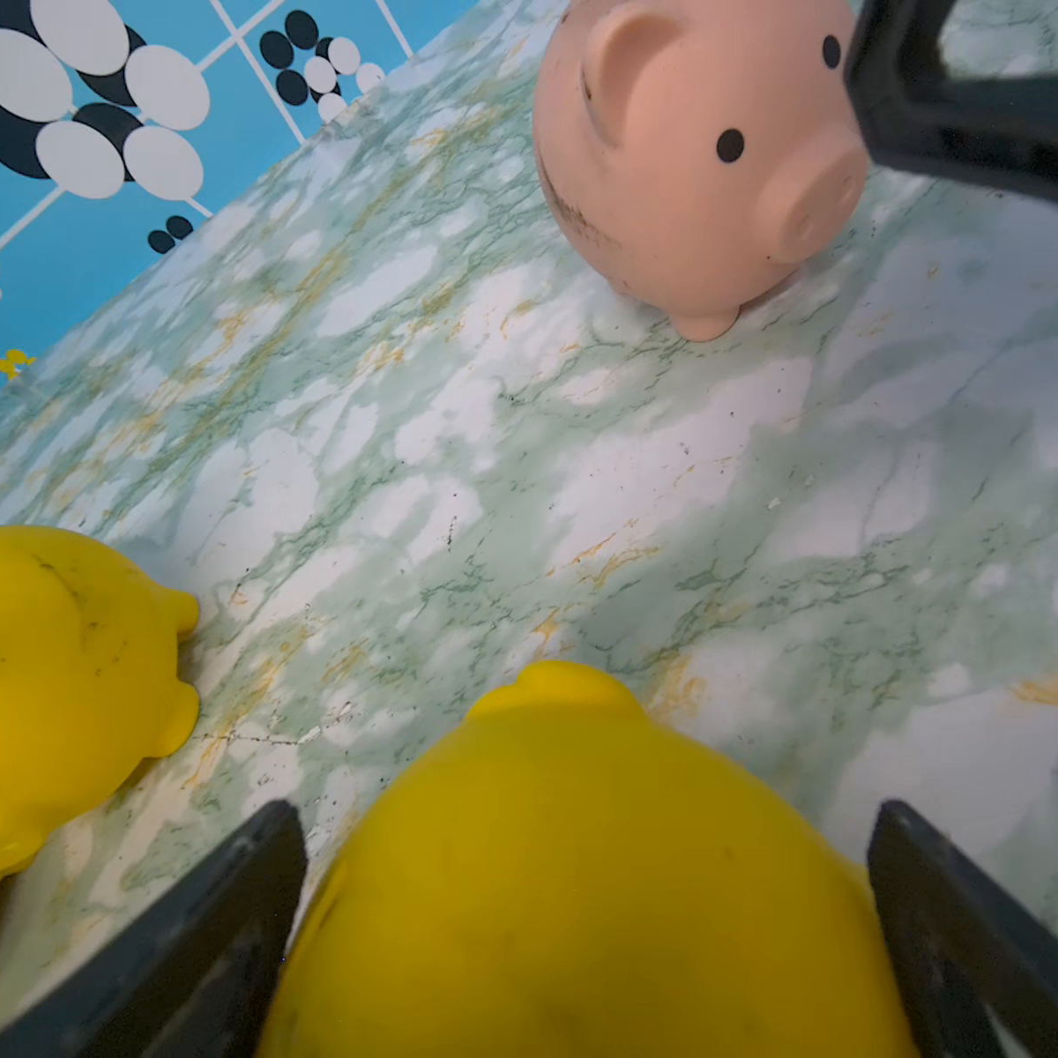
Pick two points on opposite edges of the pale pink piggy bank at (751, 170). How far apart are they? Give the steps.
True size ~ 10.0 cm
Endpoints: (539, 170), (867, 170)
Size in the image = 867 - 539 = 328 px
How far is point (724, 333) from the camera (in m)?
0.220
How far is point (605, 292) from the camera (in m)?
0.254
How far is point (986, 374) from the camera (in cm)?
17.6
